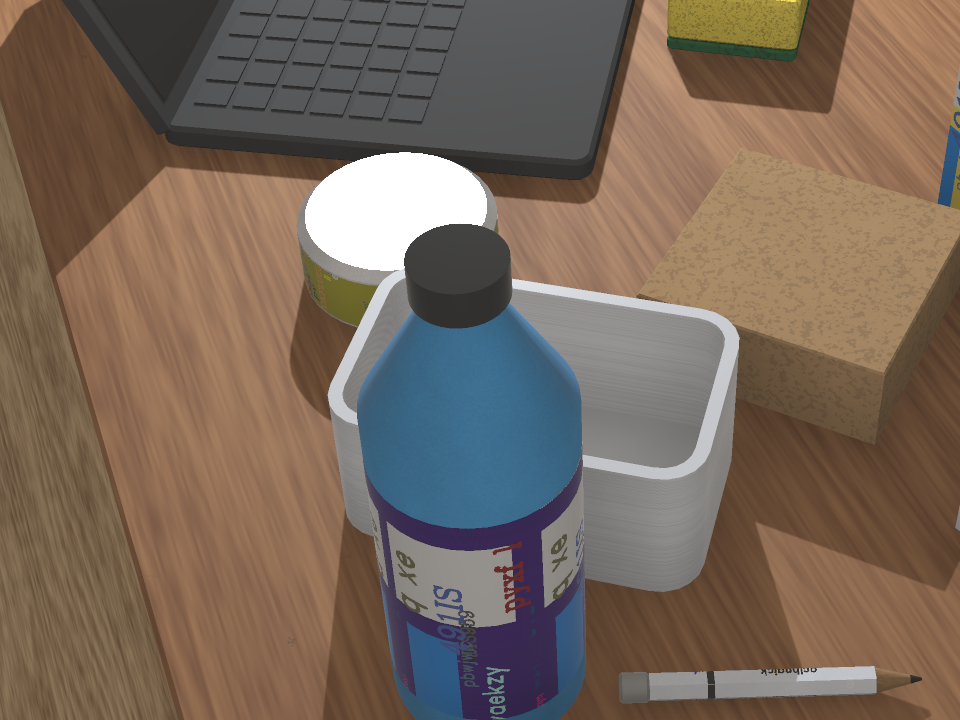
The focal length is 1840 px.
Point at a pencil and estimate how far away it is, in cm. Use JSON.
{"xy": [758, 683], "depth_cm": 62.6}
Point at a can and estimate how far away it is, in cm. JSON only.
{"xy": [380, 223], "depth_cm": 76.9}
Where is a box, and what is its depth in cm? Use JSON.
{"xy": [816, 286], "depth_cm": 72.1}
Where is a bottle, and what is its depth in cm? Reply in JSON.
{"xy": [476, 492], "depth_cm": 53.4}
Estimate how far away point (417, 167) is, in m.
0.79
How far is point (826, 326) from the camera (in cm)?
70.5
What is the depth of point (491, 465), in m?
0.53
